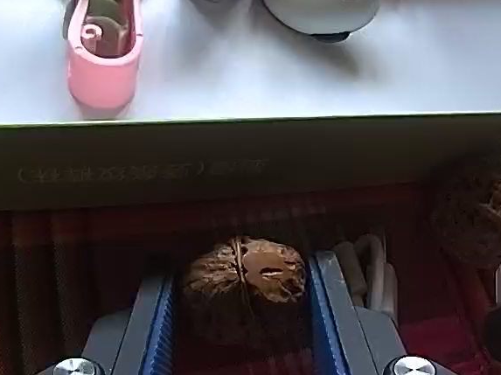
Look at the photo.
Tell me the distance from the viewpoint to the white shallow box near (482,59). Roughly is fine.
21 cm.
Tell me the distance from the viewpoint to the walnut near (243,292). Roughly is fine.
10 cm.
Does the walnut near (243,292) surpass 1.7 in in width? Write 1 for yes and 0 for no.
0
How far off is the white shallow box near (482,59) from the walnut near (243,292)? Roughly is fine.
16 cm.
